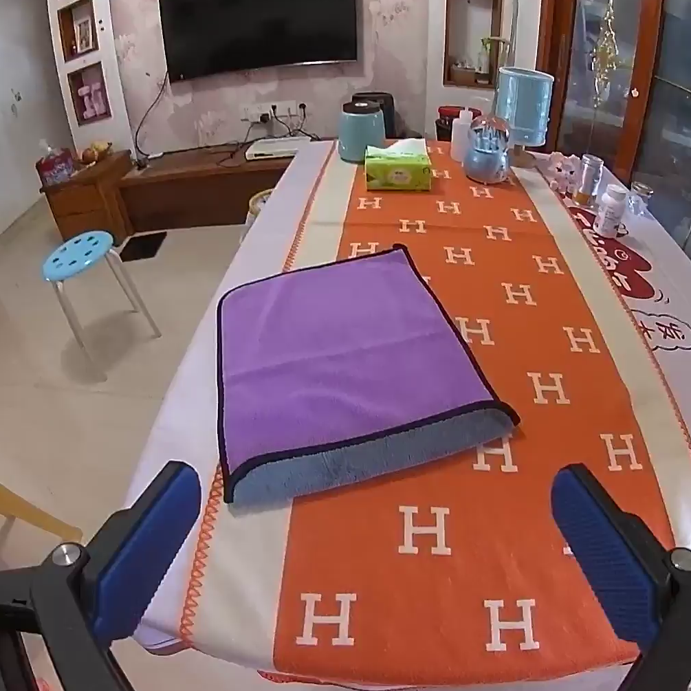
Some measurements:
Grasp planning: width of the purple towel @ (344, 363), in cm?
30.4 centimetres
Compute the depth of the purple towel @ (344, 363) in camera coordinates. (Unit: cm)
Roughly 49.0 centimetres from the viewpoint.
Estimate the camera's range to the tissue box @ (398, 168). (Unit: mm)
Close to 801 millimetres.
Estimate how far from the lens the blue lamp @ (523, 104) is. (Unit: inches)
About 33.4 inches from the camera.
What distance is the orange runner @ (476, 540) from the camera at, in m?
I'd estimate 0.342 metres.
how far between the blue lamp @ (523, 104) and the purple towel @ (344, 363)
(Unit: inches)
Roughly 31.7 inches.
